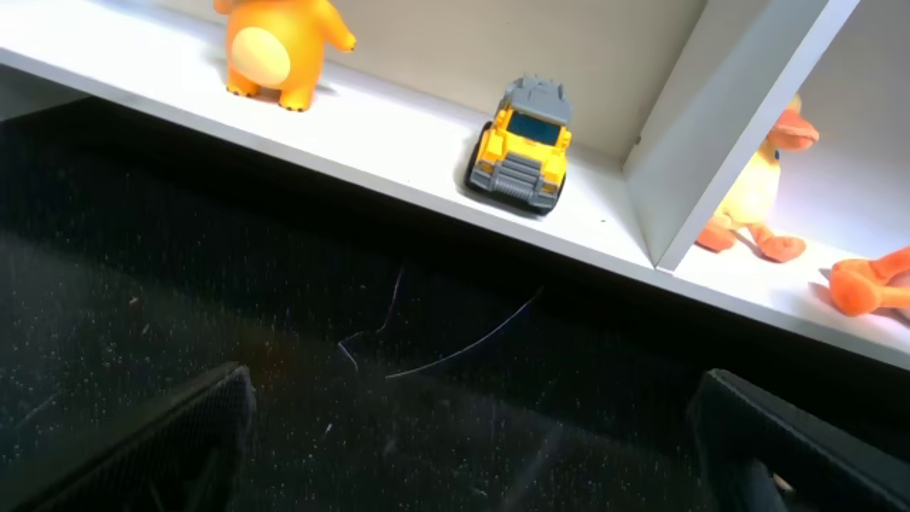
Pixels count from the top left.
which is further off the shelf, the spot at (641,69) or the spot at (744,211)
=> It's the spot at (641,69).
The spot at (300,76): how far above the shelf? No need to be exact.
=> It's 3 cm up.
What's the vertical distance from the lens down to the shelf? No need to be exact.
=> The camera is at 15 cm.
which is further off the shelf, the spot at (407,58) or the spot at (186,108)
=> It's the spot at (407,58).
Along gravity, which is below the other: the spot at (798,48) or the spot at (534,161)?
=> The spot at (534,161) is lower.
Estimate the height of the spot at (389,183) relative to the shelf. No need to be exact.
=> It's 0 cm up.
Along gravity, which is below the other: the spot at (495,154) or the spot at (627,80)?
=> The spot at (495,154) is lower.
